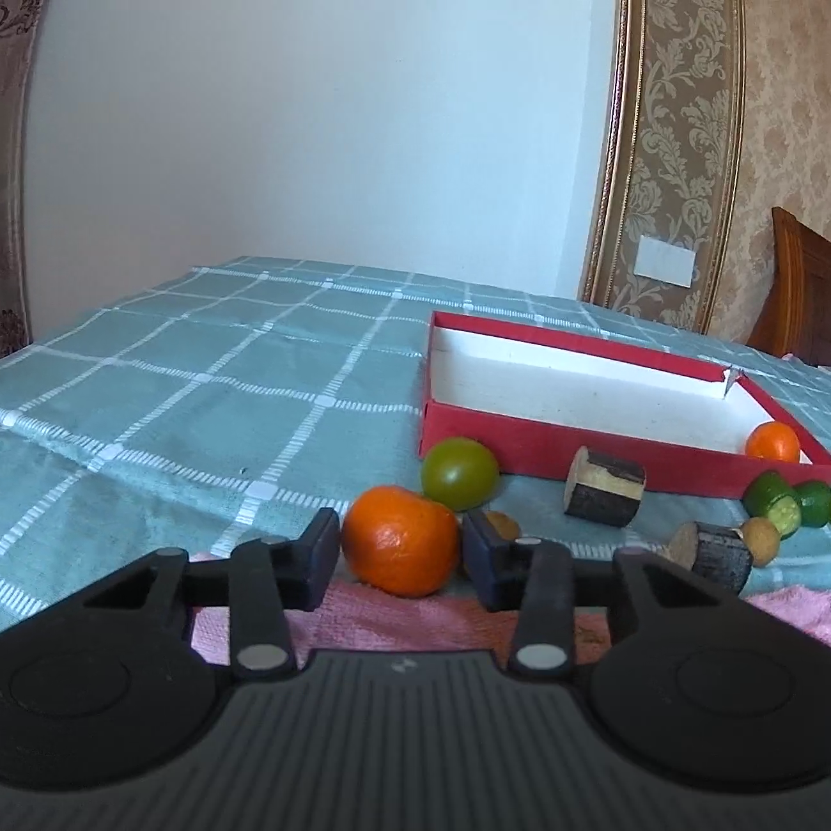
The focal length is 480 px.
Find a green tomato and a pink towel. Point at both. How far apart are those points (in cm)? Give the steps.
Green tomato: pixel (459, 468), depth: about 20.5 cm
Pink towel: pixel (427, 627), depth: about 13.4 cm
Offset across the image: about 4.4 cm
Depth offset = 20.5 - 13.4 = 7.1 cm
Total distance = sqrt(offset across the image^2 + depth offset^2) = sqrt(4.4^2 + 7.1^2) = 8.4 cm
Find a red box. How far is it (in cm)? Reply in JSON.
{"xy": [534, 394], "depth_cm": 34.7}
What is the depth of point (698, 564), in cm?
15.7
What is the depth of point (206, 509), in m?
0.193
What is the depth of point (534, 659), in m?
0.061
